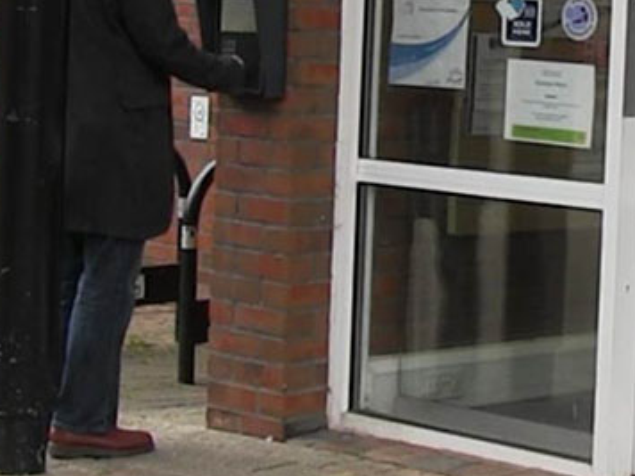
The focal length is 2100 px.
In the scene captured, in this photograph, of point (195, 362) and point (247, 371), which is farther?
point (195, 362)

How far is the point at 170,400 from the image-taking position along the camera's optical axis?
825cm

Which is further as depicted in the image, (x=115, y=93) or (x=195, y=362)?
(x=195, y=362)

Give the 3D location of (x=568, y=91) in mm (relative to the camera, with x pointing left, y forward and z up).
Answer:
(-797, 6663, 465)

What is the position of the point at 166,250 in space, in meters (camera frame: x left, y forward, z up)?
(0.75, 10.46, -0.06)

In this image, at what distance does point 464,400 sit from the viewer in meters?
7.13

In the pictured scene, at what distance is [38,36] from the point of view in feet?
21.2

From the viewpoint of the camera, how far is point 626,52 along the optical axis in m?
6.42

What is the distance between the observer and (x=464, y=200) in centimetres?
700

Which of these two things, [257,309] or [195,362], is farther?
[195,362]

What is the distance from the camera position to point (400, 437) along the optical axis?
7201 mm

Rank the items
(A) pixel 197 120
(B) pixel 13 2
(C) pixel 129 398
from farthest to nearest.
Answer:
(A) pixel 197 120 > (C) pixel 129 398 > (B) pixel 13 2

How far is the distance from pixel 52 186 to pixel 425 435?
5.17 feet

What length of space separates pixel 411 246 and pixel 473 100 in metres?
0.58

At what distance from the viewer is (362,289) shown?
286 inches

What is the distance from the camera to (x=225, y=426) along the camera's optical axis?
290 inches

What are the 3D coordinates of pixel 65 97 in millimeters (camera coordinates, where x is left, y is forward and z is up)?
(790, 6578, 441)

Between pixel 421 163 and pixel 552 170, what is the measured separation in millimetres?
572

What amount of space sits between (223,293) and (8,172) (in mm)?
1123

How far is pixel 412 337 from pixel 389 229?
39cm

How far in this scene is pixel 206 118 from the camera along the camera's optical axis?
1012 cm

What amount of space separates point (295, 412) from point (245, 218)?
0.69 meters

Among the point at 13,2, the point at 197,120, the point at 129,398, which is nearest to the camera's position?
the point at 13,2
